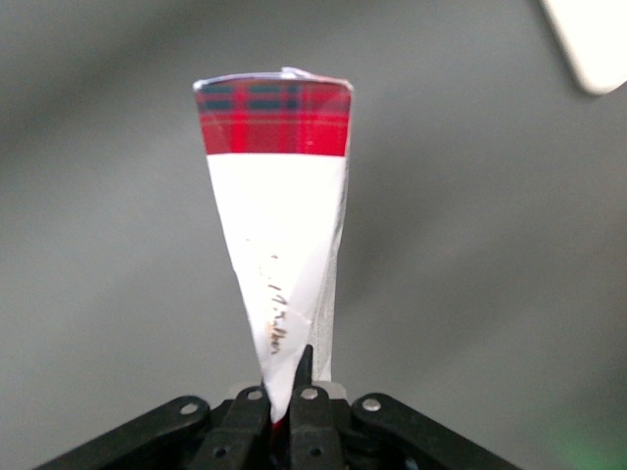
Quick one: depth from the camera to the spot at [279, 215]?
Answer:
About 4.7 inches.
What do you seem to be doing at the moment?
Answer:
Gripping and holding up a packet or wrapper
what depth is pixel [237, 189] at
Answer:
About 4.7 inches.
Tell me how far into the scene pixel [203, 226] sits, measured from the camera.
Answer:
About 16.9 inches.
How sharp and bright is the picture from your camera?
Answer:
The picture is rather soft and grainy, with dim, uneven light on the grey background.
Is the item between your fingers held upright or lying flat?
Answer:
It is held upright, with its narrow end pinched in the gripper.
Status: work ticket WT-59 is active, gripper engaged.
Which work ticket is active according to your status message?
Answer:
WT-59
